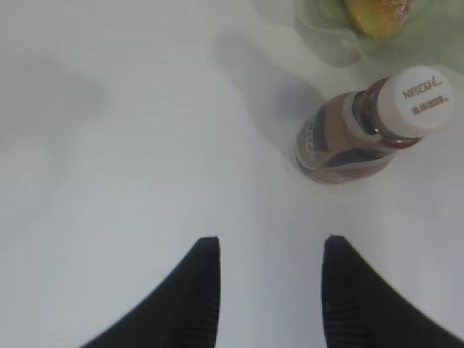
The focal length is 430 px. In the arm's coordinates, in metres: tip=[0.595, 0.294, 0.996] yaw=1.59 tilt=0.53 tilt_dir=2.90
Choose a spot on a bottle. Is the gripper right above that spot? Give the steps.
Bottle: at (351, 139)
Where the gripper would land: (226, 234)
Error right in the picture ≈ 0.064 m
Error up in the picture ≈ 0.059 m
Picture right, in the arm's axes = (cos(yaw), sin(yaw)) = (cos(1.59), sin(1.59)) = (-0.019, 1.000)
Picture up, in the arm's axes = (-sin(yaw), cos(yaw)) = (-1.000, -0.019)
Move = error right × picture right + error up × picture up = 0.064 × (-0.019, 1.000) + 0.059 × (-1.000, -0.019) = (-0.060, 0.063) m
Target = tip + move = (0.595, 0.294) + (-0.060, 0.063) = (0.535, 0.357) m
Distance to move = √((-0.060)² + 0.063²) = 0.087 m
Lined up (within 0.02 m)? 0.087 ≥ 0.02, so no
